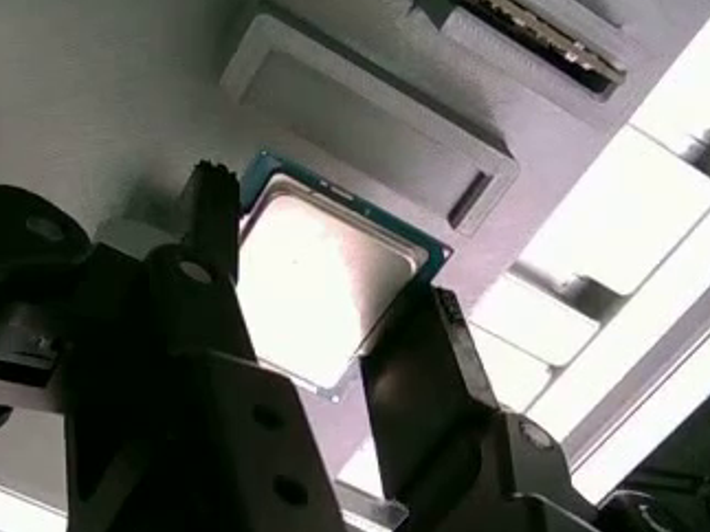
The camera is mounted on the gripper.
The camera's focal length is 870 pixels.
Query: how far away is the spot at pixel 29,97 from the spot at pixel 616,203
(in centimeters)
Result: Just about 12.5 cm.
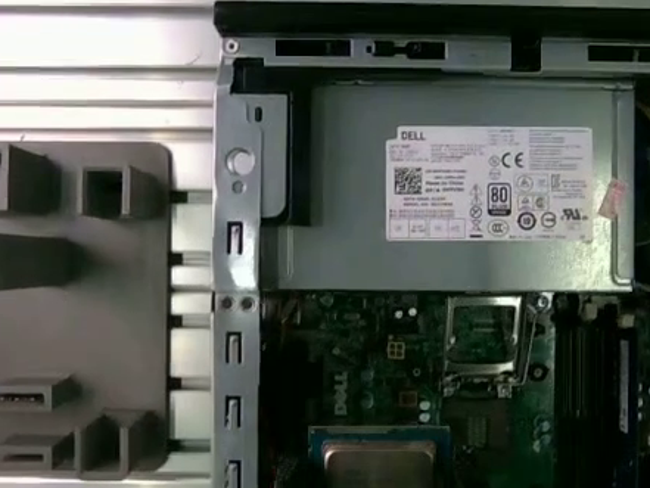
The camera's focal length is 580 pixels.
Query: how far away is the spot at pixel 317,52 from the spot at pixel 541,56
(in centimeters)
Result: Just about 8.1 cm.
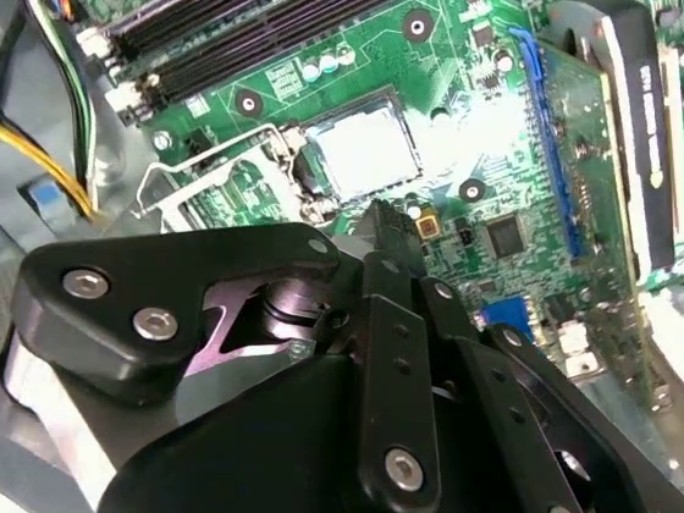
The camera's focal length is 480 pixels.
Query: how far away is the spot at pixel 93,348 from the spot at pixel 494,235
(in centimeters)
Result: Just about 19.9 cm.
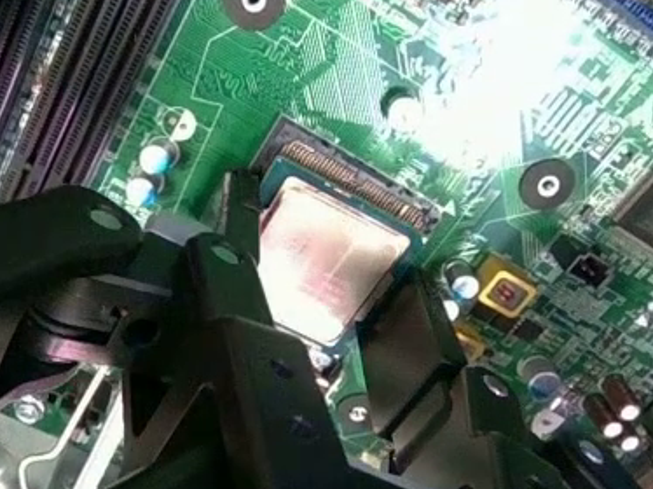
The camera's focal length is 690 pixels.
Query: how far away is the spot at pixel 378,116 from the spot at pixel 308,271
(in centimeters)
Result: Just about 3.7 cm.
